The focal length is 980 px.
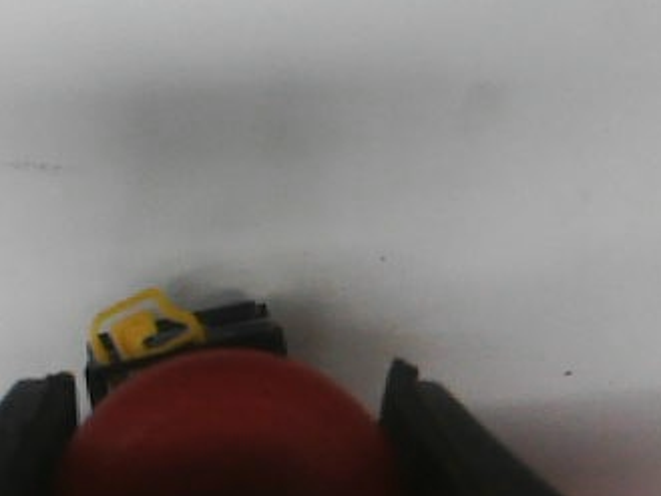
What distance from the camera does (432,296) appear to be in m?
0.184

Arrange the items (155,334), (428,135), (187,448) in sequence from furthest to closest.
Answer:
(428,135), (155,334), (187,448)

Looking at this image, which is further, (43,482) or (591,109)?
(591,109)

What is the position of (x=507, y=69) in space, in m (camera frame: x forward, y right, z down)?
(0.187, 0.032, -0.033)

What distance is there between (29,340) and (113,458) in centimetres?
7.9

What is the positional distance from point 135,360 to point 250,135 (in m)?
0.049

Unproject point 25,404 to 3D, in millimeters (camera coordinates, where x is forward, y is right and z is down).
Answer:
(107, -34, 17)

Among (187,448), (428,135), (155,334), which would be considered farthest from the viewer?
(428,135)

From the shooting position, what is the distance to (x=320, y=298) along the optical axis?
181mm

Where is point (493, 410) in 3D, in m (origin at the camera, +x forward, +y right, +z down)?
(0.185, 0.029, 0.030)

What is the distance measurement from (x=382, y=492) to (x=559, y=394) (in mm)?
91

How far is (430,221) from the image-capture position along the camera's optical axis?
0.184 meters

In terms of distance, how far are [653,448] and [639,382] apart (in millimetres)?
12

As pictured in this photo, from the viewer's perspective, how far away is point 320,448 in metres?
0.101

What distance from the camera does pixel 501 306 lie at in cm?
18.6

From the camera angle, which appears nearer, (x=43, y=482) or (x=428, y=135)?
(x=43, y=482)

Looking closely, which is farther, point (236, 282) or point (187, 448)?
point (236, 282)

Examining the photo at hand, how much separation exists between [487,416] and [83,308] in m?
0.076

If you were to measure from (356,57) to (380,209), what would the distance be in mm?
28

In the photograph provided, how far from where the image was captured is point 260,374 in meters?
0.105

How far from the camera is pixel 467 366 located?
185 millimetres

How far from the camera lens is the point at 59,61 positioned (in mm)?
171

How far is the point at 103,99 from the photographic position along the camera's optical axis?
0.567 feet
